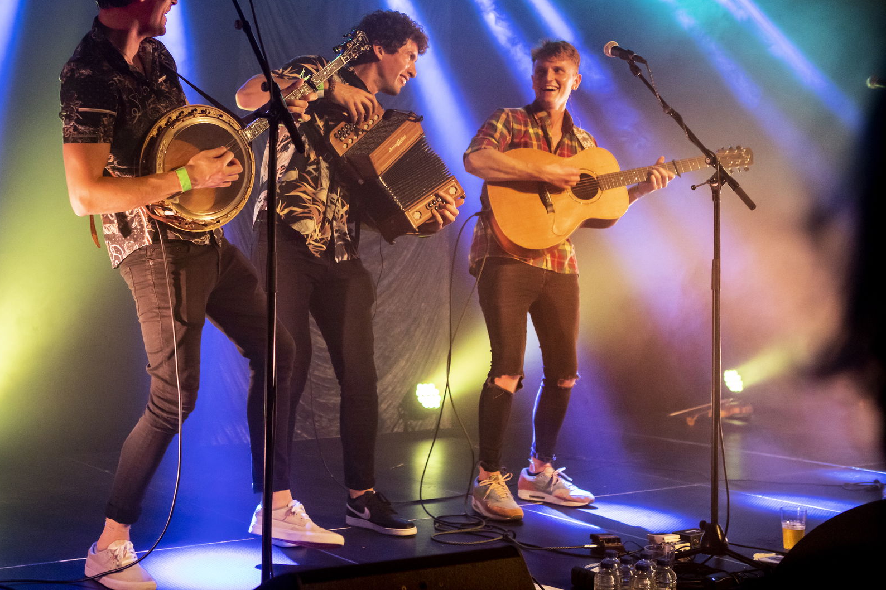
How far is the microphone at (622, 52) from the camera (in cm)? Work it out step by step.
Edges: (603, 47), (646, 61)
Real size across the line of sight ≈ 19.9 cm
Size in the image = √((646 - 603)² + (61 - 47)²) = 45 px
Focal length ≈ 860 px
Distance = focal length × real size / size in the image = 860 × 19.9 / 45 = 380.3 cm
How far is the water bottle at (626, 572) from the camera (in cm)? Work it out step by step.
Edges: (626, 554), (625, 589)
Real size across the line of sight ≈ 10.9 cm
Size in the image = √((626 - 625)² + (589 - 554)²) = 35 px
Distance = focal length × real size / size in the image = 860 × 10.9 / 35 = 267.8 cm
